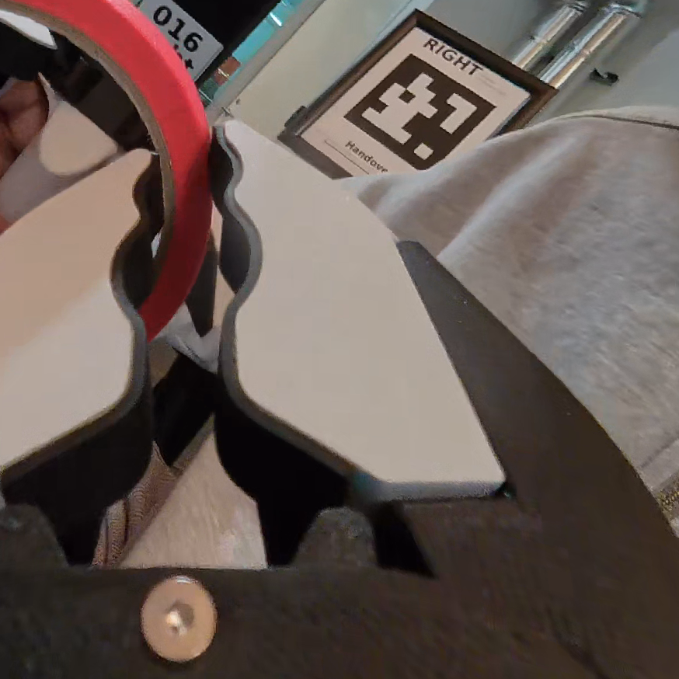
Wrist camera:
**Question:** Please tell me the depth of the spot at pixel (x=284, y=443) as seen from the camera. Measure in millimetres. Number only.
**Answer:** 73

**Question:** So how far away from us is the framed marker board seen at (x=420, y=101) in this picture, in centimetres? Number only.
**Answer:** 91.8

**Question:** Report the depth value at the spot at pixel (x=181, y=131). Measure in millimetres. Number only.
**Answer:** 113

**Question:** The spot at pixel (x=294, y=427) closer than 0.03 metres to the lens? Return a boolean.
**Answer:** false

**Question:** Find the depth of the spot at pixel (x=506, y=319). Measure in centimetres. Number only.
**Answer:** 33.6

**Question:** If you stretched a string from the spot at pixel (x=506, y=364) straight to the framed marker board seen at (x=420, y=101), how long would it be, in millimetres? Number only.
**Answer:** 909

